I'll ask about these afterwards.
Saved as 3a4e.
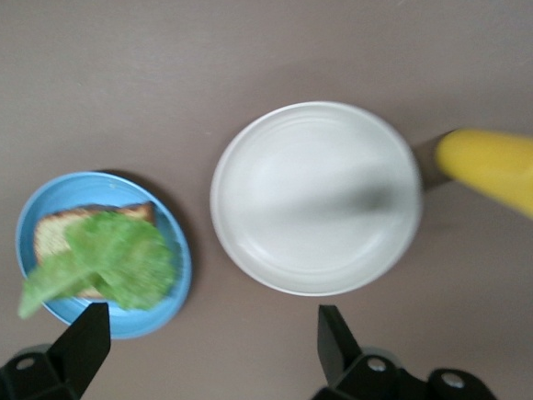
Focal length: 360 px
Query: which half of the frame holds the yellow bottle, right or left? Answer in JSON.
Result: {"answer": "right"}
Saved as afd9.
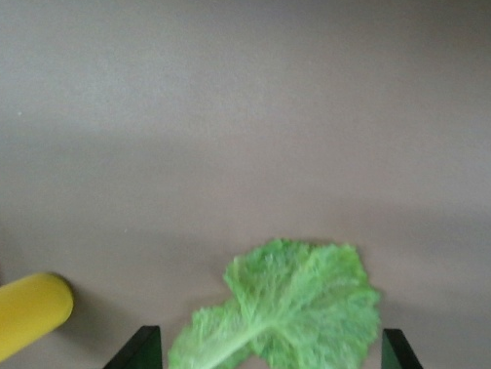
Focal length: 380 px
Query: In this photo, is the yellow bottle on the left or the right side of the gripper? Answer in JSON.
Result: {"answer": "left"}
